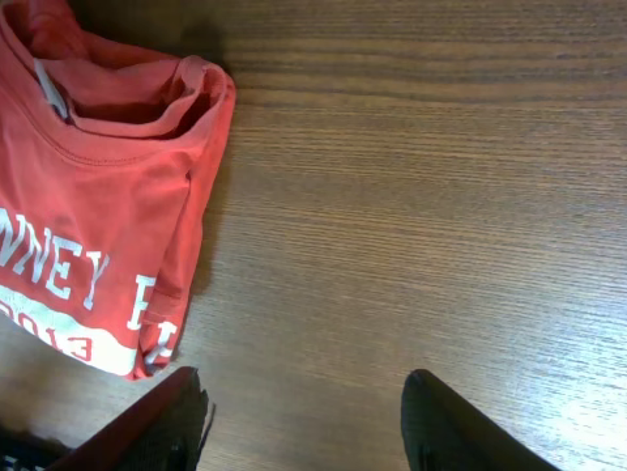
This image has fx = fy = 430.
(1) What is the true 3D distance from pixel (38, 223) to pixel (391, 390)?
1: 929 mm 2: 1775 mm 3: 486 mm 4: 254 mm
Solution: 4
(2) depth of pixel (617, 295)
1: 327 mm 2: 220 mm
Solution: 2
(3) distance from camera to pixel (291, 247)?
1: 157 mm 2: 462 mm 3: 795 mm 4: 269 mm
Solution: 4
(4) Tell me the distance between the camera and pixel (310, 251).
1: 560 mm 2: 126 mm 3: 266 mm
Solution: 3
